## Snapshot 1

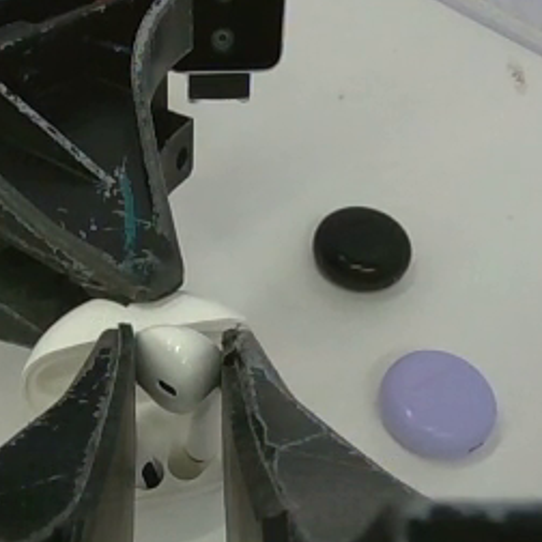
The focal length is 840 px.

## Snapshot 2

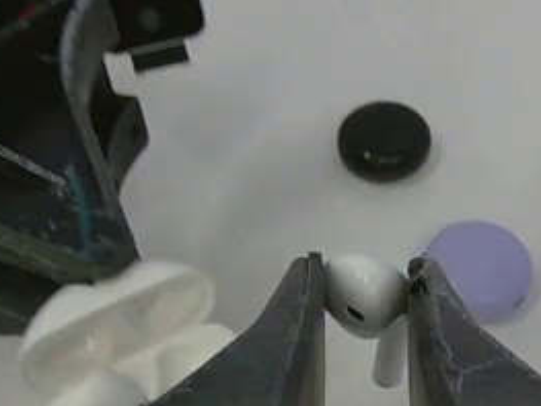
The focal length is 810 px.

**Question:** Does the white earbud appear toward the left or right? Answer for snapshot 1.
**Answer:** left

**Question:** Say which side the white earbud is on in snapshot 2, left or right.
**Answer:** right

